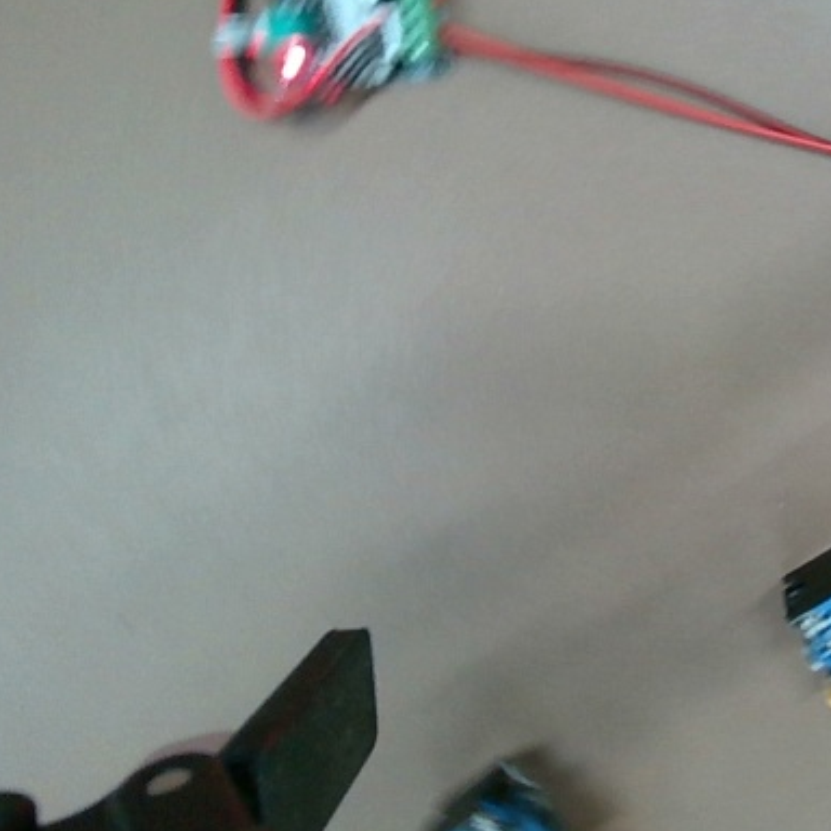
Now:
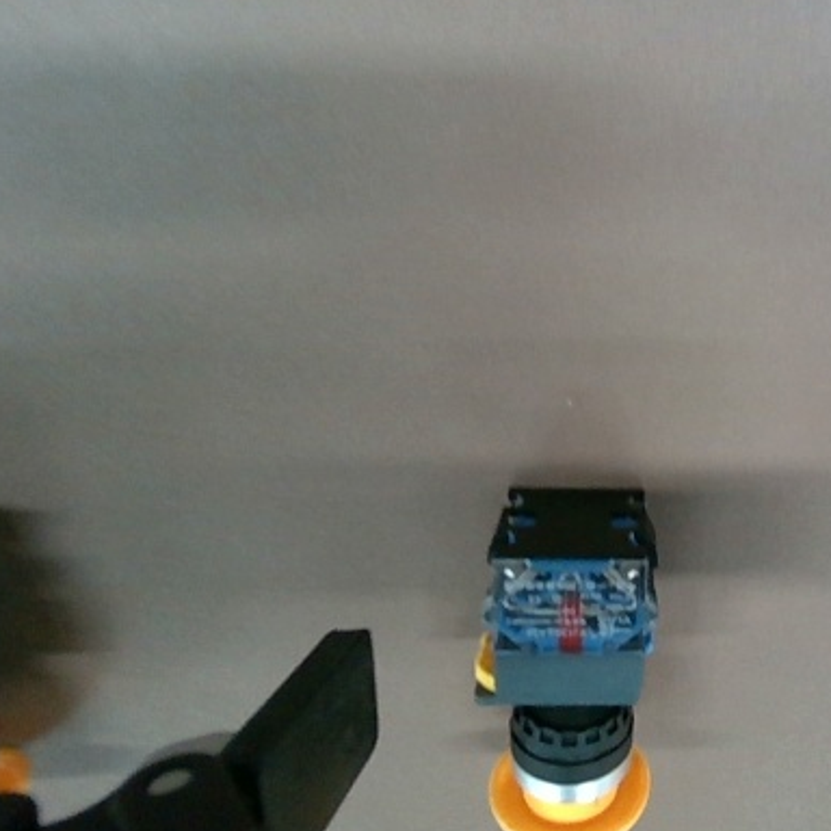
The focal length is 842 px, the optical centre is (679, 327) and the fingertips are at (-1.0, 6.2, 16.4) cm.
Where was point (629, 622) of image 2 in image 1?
out of view
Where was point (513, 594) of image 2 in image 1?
[815, 636]
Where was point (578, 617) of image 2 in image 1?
out of view
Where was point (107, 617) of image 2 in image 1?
[617, 787]
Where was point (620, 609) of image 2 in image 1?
out of view
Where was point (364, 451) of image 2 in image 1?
[686, 605]
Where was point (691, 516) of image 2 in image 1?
out of view
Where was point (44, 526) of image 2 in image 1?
[553, 748]
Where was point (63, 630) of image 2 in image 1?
[600, 806]
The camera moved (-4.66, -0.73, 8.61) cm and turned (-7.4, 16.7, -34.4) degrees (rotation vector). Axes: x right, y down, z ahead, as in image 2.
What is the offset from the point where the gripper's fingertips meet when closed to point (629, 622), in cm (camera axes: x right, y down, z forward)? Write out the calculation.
Match in image 1: out of view, so can't triangulate
Depth ~ 17.7 cm
Right of the camera = (x - centre x) * depth / focal length = (629 - 679) * 17.7 / 842 = -1.1 cm
Down from the camera = (y - centre y) * depth / focal length = (622 - 327) * 17.7 / 842 = 6.2 cm
From the fingertips = (right, down, depth) - fingertips = (-1.1, 6.2, 17.7) - (-1.0, 6.2, 16.4) = (-0.1, 0.0, 1.3) cm
If I closed now, would that point be between the fingertips? maybe
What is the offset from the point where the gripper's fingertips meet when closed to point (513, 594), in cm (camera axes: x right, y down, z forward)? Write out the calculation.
Match in image 1: (815, 636)
Lens distortion: small
With the camera's turn undone = (815, 636) rotated by (7.4, -16.7, 34.4) degrees = (417, 479)
Disparity in y = 479 - 594 = -115 px
Pixels from centre = 479 - 327 = 152 px
Depth = (focal length * move down - pixels from centre * move ahead) / disparity = (842 * (-0.73) - 152 * 8.61) / (-115) = (-614.66 - 1308.72) / (-115) = -1923.38 / (-115) = 16.7 cm
Right of the camera = (x - centre x) * depth / focal length = (513 - 679) * 16.7 / 842 = -3.3 cm
Down from the camera = (y - centre y) * depth / focal length = (594 - 327) * 16.7 / 842 = 5.3 cm
From the fingertips = (right, down, depth) - fingertips = (-3.3, 5.3, 16.7) - (-1.0, 6.2, 16.4) = (-2.3, -0.9, 0.3) cm
If I closed now, would that point be between the fingertips? maybe
